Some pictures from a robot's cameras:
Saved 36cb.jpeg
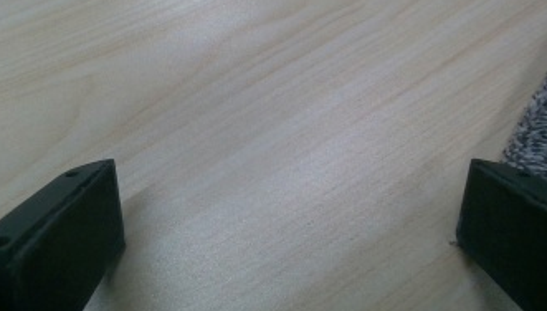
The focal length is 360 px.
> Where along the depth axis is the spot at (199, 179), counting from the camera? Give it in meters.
0.107
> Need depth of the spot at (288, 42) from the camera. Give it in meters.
0.132
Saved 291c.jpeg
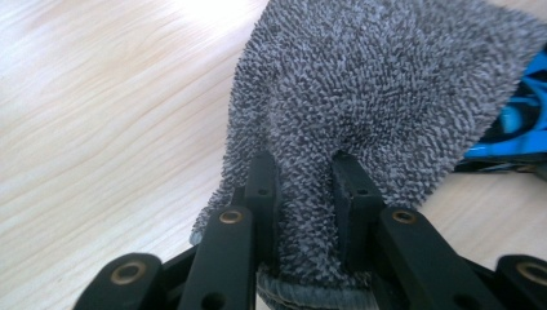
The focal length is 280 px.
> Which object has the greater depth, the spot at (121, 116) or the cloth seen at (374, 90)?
spot at (121, 116)
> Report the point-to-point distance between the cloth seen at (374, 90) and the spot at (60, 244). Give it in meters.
0.178
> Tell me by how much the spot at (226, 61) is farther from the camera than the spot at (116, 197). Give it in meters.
0.027
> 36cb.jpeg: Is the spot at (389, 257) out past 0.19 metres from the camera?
nope
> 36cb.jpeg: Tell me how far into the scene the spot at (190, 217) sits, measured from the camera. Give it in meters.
0.102
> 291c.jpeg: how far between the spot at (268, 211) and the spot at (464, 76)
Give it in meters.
0.086
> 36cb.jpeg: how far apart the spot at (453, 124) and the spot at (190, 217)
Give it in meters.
0.089
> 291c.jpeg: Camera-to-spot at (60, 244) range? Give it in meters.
0.153
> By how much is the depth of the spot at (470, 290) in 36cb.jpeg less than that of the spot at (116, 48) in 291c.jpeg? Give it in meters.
0.098
